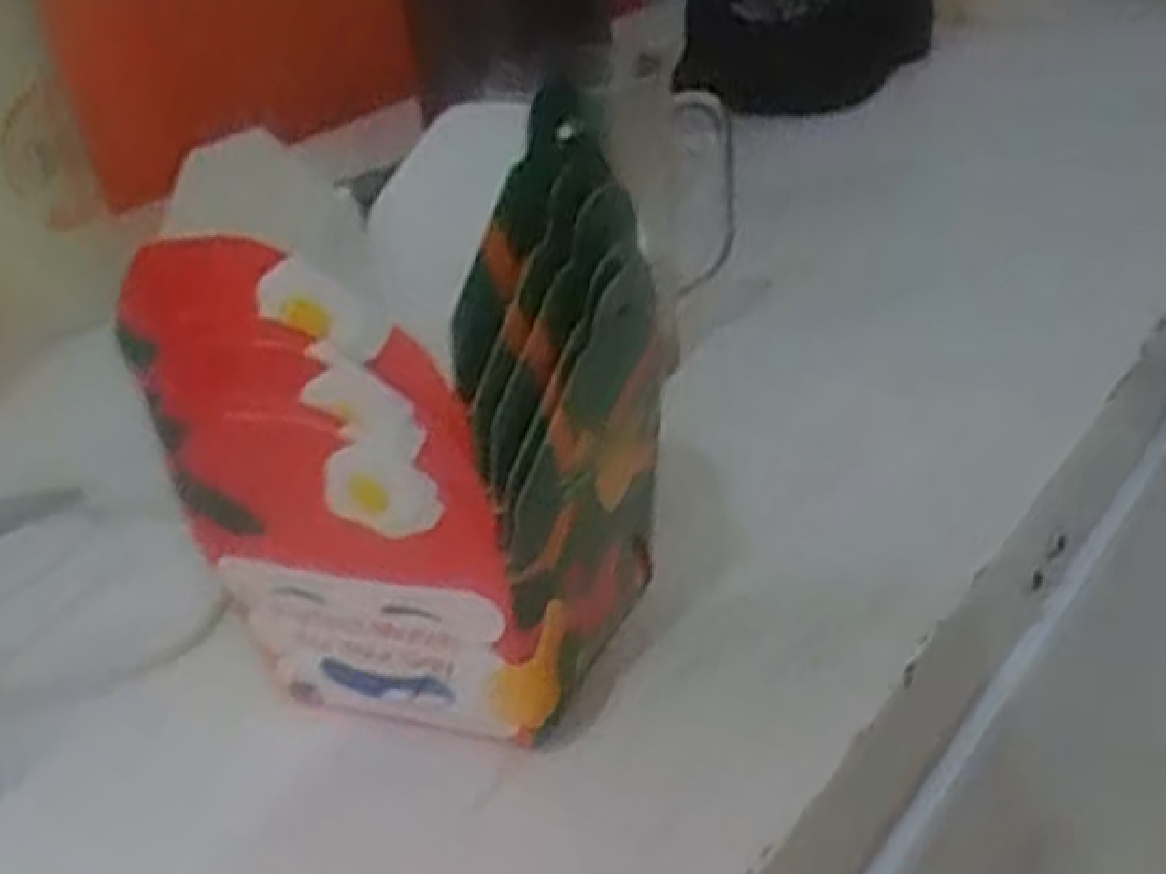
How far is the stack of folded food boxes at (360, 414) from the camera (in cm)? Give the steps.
Opposite edges: (467, 103), (467, 734)
Real size ≈ 17.7 cm
Apparent size = 734 - 103 = 631 px
Focal length ≈ 1300 px
Depth = focal length · real size / apparent size = 1300 · 17.7 / 631 = 36.5 cm
